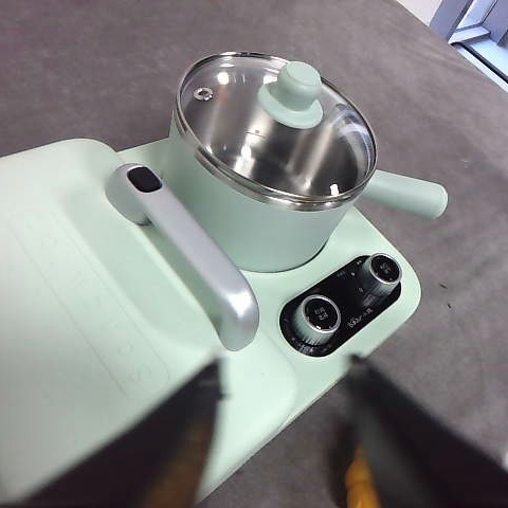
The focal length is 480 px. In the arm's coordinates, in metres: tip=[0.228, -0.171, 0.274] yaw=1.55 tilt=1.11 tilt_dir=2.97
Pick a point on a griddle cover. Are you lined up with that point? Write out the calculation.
Griddle cover: at (35, 319)
Where the gripper would land if it went straight down: below the picture
Error right in the picture ≈ -0.105 m
Error up in the picture ≈ 0.096 m
Picture right, in the arm's axes = (cos(yaw), sin(yaw)) = (cos(1.55), sin(1.55)) = (0.021, 1.000)
Picture up, in the arm's axes = (-sin(yaw), cos(yaw)) = (-1.000, 0.021)
Move = error right × picture right + error up × picture up = -0.105 × (0.021, 1.000) + 0.096 × (-1.000, 0.021) = (-0.098, -0.103) m
Goal = tip + move = (0.228, -0.171) + (-0.098, -0.103) = (0.130, -0.274) m
Distance to move = √((-0.098)² + (-0.103)²) = 0.142 m
Lined up (within 0.02 m)? 0.142 ≥ 0.02, so no
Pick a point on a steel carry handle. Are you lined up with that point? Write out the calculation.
Steel carry handle: at (195, 249)
Where the gripper would land if it went straight down: below the picture
Error right in the picture ≈ -0.025 m
Error up in the picture ≈ 0.138 m
Picture right, in the arm's axes = (cos(yaw), sin(yaw)) = (cos(1.55), sin(1.55)) = (0.021, 1.000)
Picture up, in the arm's axes = (-sin(yaw), cos(yaw)) = (-1.000, 0.021)
Move = error right × picture right + error up × picture up = -0.025 × (0.021, 1.000) + 0.138 × (-1.000, 0.021) = (-0.139, -0.022) m
Goal = tip + move = (0.228, -0.171) + (-0.139, -0.022) = (0.089, -0.193) m
Distance to move = √((-0.139)² + (-0.022)²) = 0.141 m
Lined up (within 0.02 m)? 0.141 ≥ 0.02, so no
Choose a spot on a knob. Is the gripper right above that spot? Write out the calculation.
Knob: at (298, 87)
Where the gripper would land if it went straight down: below the picture
Error right in the picture ≈ 0.024 m
Error up in the picture ≈ 0.242 m
Picture right, in the arm's axes = (cos(yaw), sin(yaw)) = (cos(1.55), sin(1.55)) = (0.021, 1.000)
Picture up, in the arm's axes = (-sin(yaw), cos(yaw)) = (-1.000, 0.021)
Move = error right × picture right + error up × picture up = 0.024 × (0.021, 1.000) + 0.242 × (-1.000, 0.021) = (-0.241, 0.029) m
Goal = tip + move = (0.228, -0.171) + (-0.241, 0.029) = (-0.013, -0.142) m
Distance to move = √((-0.241)² + 0.029²) = 0.243 m
Lined up (within 0.02 m)? 0.243 ≥ 0.02, so no
